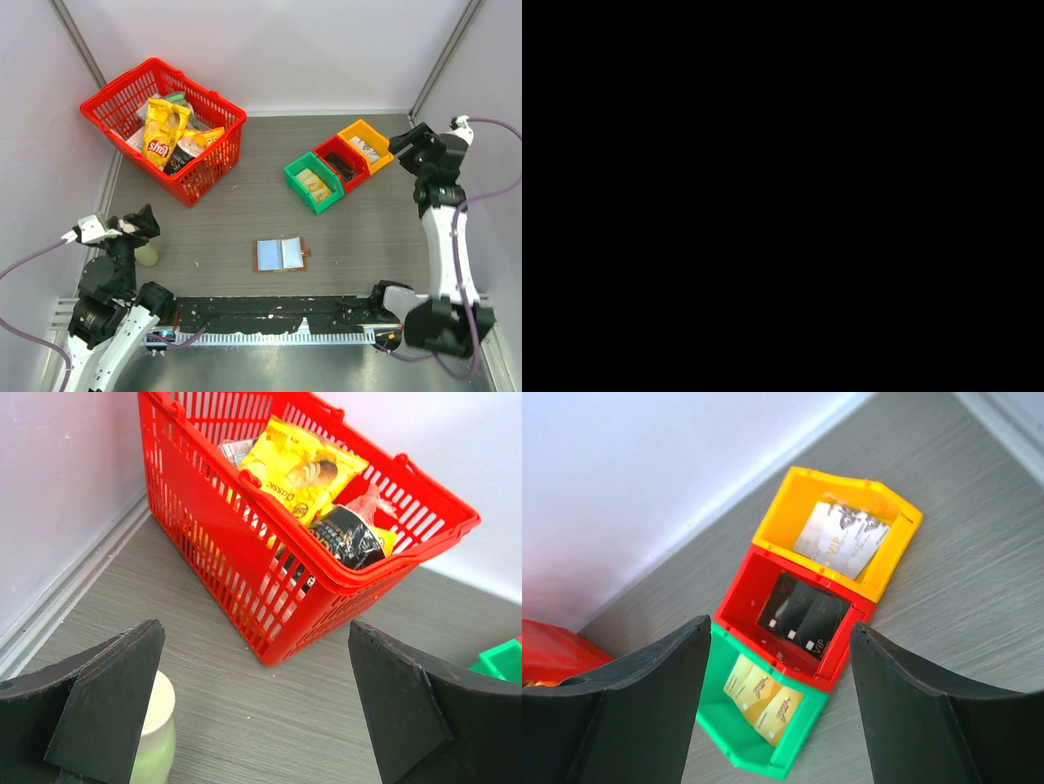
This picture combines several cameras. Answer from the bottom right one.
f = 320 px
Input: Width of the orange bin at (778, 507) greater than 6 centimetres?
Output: Yes.
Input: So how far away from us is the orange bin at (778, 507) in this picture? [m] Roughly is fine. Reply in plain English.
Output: The depth of the orange bin at (778, 507) is 0.44 metres.
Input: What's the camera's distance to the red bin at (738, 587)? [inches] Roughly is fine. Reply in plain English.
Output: The distance from the camera to the red bin at (738, 587) is 17 inches.
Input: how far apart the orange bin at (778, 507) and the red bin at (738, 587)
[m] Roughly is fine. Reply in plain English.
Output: The red bin at (738, 587) lies at a distance from the orange bin at (778, 507) of about 0.12 metres.
